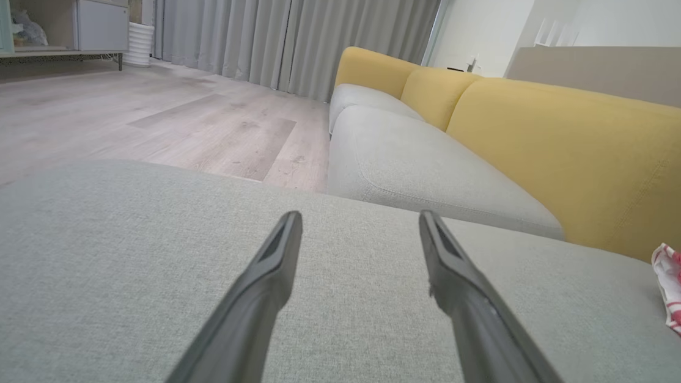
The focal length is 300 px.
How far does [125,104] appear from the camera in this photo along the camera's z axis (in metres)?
1.73

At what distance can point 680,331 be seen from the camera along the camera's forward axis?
300mm

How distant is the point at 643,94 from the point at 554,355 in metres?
1.16

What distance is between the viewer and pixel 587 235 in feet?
2.27

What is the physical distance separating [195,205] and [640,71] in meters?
1.40

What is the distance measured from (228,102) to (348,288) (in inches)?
94.58

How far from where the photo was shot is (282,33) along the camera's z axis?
3.30 metres

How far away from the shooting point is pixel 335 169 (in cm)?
95.1

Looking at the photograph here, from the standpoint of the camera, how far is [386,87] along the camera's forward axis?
270.6cm

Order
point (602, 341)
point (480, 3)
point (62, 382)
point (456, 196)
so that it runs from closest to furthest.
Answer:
point (62, 382)
point (602, 341)
point (456, 196)
point (480, 3)

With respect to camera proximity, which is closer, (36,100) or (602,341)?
(602,341)

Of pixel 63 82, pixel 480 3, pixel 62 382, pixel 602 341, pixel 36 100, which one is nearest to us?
pixel 62 382

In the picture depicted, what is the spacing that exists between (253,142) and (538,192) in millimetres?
1381

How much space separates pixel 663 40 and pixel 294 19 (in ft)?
10.11

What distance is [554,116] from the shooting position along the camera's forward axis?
2.916 feet

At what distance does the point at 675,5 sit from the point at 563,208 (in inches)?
44.43

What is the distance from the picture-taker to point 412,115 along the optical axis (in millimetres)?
1838

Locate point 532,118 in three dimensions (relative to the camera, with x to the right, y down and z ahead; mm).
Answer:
(661, -253, 982)

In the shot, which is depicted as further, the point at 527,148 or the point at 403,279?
the point at 527,148

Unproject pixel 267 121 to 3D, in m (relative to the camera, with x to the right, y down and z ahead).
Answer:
(-0.513, -0.493, 2.149)

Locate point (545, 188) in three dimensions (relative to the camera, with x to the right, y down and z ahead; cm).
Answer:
(61.1, -1.0, 84.6)

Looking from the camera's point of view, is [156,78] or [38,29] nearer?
[38,29]

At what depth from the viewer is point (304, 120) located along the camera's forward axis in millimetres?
2423
